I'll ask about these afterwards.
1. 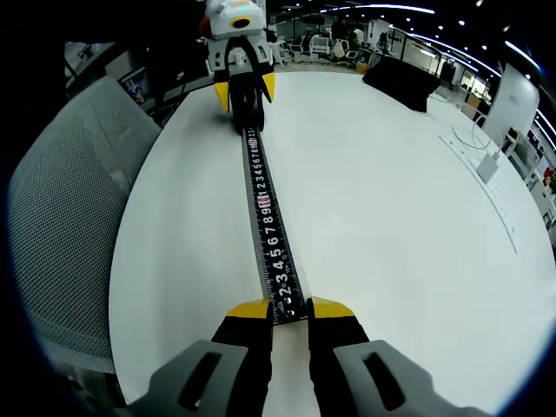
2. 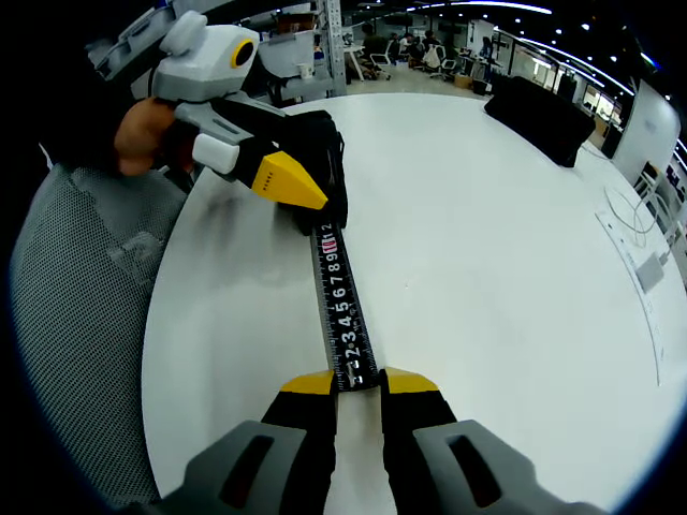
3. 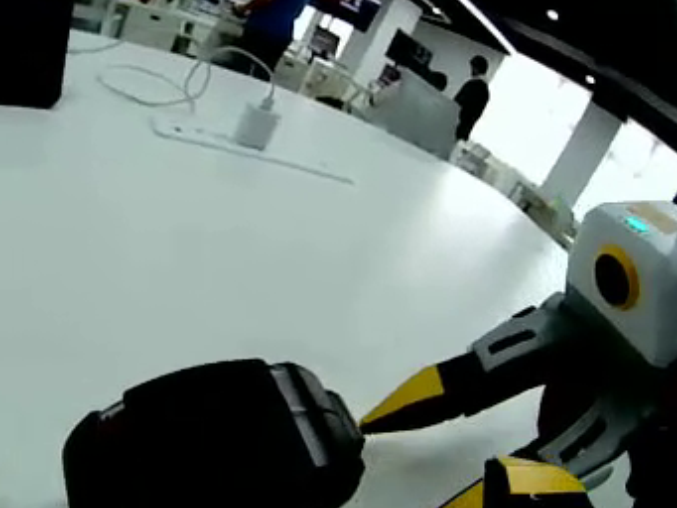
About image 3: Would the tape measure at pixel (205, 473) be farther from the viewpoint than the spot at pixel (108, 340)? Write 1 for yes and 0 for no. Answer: 0
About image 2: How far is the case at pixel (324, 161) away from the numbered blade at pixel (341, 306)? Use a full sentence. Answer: The real-world distance between the case at pixel (324, 161) and the numbered blade at pixel (341, 306) is approximately 96 mm.
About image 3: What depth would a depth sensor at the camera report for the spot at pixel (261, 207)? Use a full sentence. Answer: Looking through the camera, the spot at pixel (261, 207) is about 390 mm away.
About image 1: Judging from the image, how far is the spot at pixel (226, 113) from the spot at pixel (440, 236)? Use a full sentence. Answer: From the spot at pixel (226, 113) to the spot at pixel (440, 236) it is 390 mm.
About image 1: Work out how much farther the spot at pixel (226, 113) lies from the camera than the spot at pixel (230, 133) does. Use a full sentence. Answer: Taking the spot at pixel (230, 133) as the reference, the spot at pixel (226, 113) is farther away by 47 mm.
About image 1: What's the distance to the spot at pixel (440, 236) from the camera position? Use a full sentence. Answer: The camera sees the spot at pixel (440, 236) at a depth of 148 mm.
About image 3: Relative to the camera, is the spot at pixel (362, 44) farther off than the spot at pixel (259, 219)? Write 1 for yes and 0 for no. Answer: 1
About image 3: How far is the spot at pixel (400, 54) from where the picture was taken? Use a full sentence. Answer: Looking through the camera, the spot at pixel (400, 54) is about 4259 mm away.
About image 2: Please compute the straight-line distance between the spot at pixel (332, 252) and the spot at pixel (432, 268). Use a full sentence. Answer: The Euclidean distance from the spot at pixel (332, 252) to the spot at pixel (432, 268) measures 73 mm.
